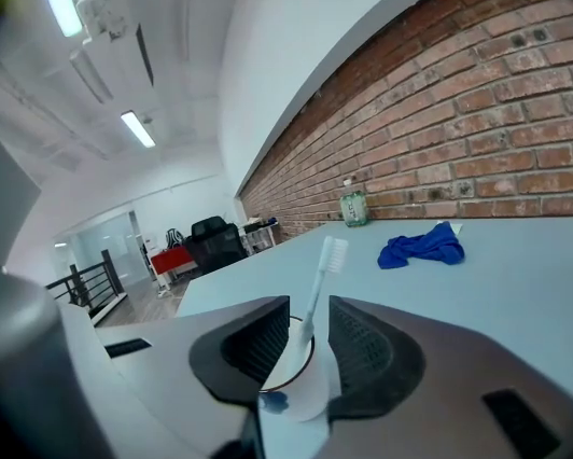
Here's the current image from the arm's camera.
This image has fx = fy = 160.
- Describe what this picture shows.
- A gripper is positioned around a white toothbrush standing in a white cup on a pale tabletop, with a blue cloth and a bottle near a brick wall and an office area in the background.
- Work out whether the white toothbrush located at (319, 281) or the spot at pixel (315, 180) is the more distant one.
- The spot at pixel (315, 180)
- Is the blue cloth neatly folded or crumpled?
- The blue cloth is crumpled.
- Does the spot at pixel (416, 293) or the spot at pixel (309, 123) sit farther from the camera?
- The spot at pixel (309, 123)
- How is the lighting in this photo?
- Bright indoor lighting
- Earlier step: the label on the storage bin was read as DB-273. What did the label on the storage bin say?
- The label on the storage bin said DB-273.
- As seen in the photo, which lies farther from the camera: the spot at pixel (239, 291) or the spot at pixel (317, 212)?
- The spot at pixel (317, 212)
